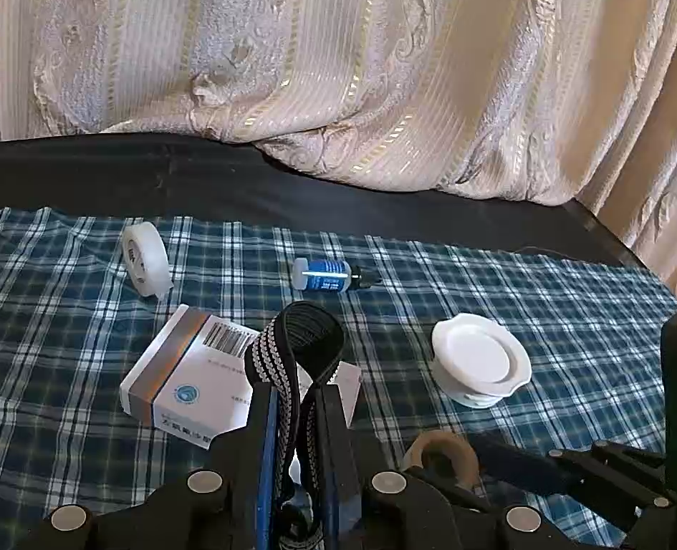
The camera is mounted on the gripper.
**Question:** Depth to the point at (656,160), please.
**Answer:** About 21.3 in

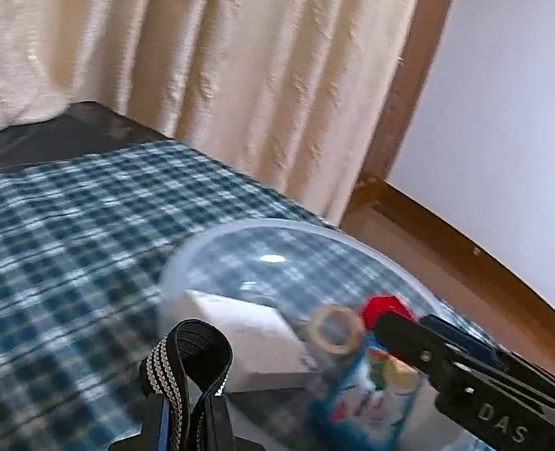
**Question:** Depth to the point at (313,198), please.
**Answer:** About 52.5 in

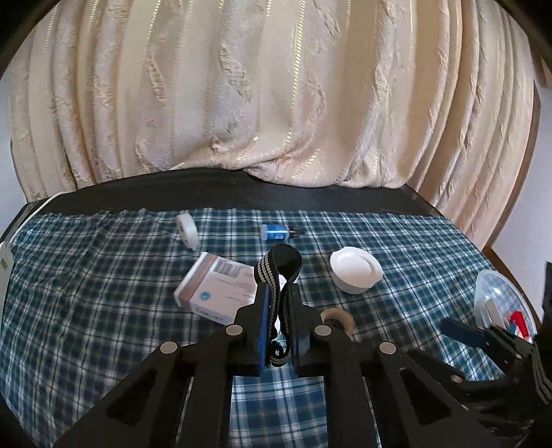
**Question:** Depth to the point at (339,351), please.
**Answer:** About 2.6 in

